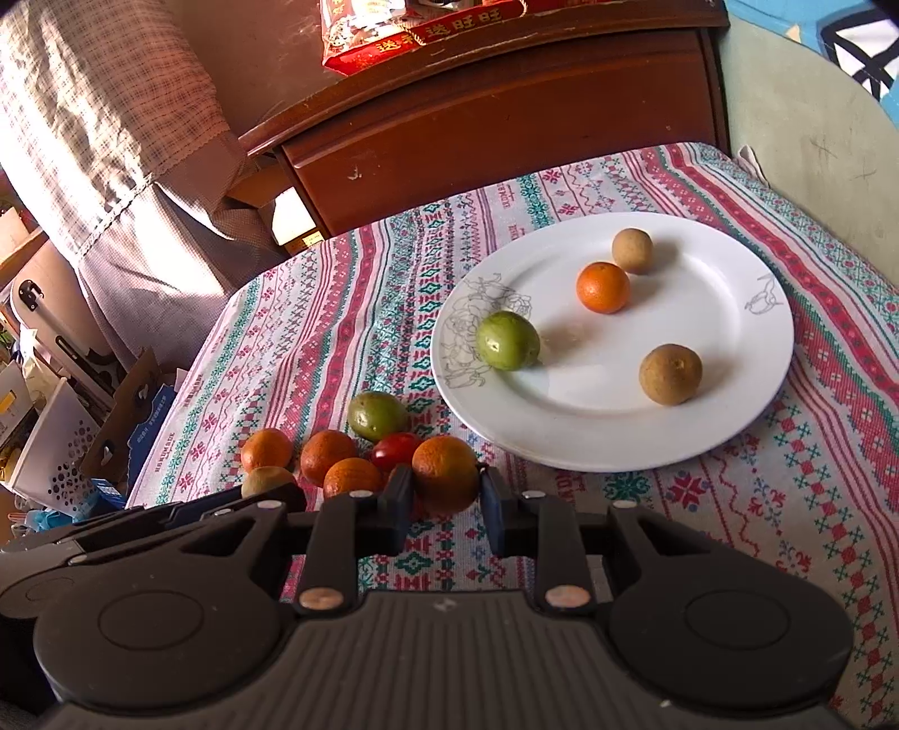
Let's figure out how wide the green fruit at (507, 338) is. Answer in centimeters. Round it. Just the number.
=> 3
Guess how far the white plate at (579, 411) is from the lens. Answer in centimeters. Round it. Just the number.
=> 18
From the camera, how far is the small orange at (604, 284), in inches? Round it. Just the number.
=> 8
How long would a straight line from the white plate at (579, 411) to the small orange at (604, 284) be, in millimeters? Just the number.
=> 73
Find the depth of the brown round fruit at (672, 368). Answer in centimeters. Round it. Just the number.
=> 15
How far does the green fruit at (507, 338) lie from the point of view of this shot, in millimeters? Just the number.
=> 200
